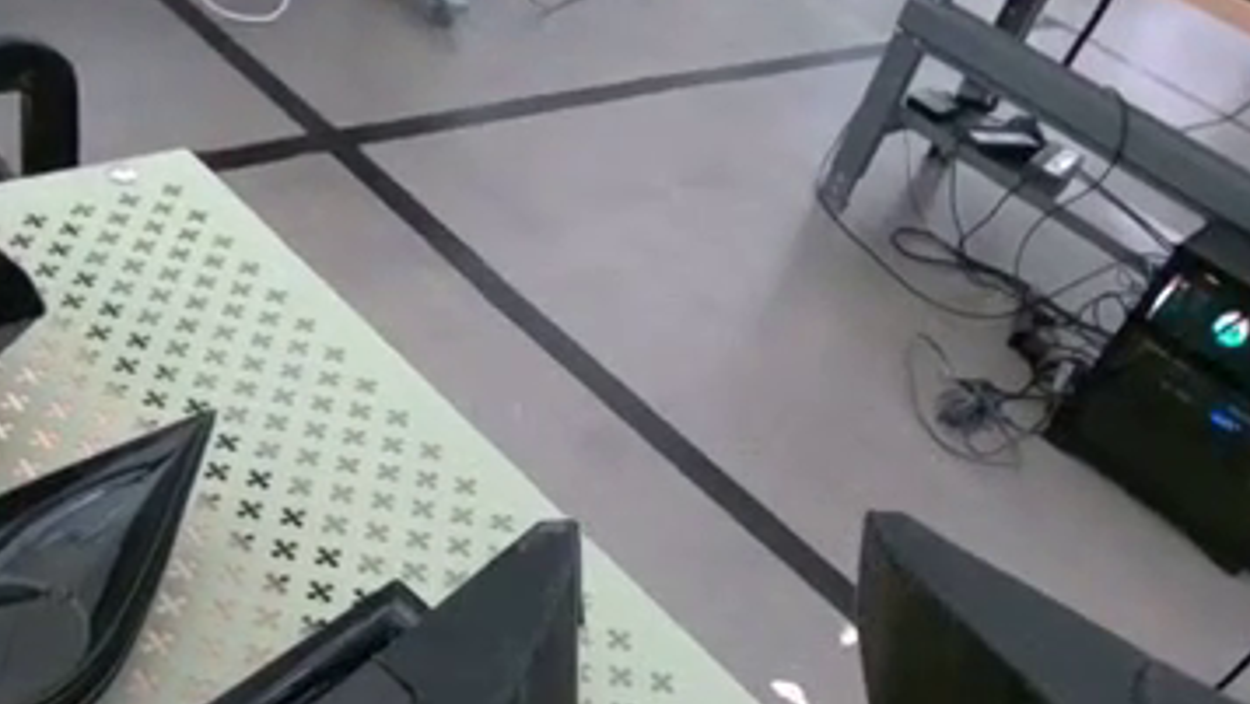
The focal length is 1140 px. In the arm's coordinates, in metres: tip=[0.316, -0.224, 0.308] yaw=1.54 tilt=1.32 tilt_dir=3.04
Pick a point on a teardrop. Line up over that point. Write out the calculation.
Teardrop: pixel (19, 590)
Going straight down, the gripper lands: below the picture
Gap right in the picture ~ -0.104 m
Gap up in the picture ~ 0.089 m
Picture right, in the arm's axes = (cos(yaw), sin(yaw)) = (cos(1.54), sin(1.54)) = (0.031, 1.000)
Picture up, in the arm's axes = (-sin(yaw), cos(yaw)) = (-1.000, 0.031)
Move = gap right * picture right + gap up * picture up = -0.104 * (0.031, 1.000) + 0.089 * (-1.000, 0.031) = (-0.092, -0.101) m
Target = tip + move = (0.316, -0.224) + (-0.092, -0.101) = (0.224, -0.325) m
Length of the move = sqrt((-0.092)**2 + (-0.101)**2) = 0.137 m
Lined up before moving (within 0.02 m)? 0.137 >= 0.02, so no
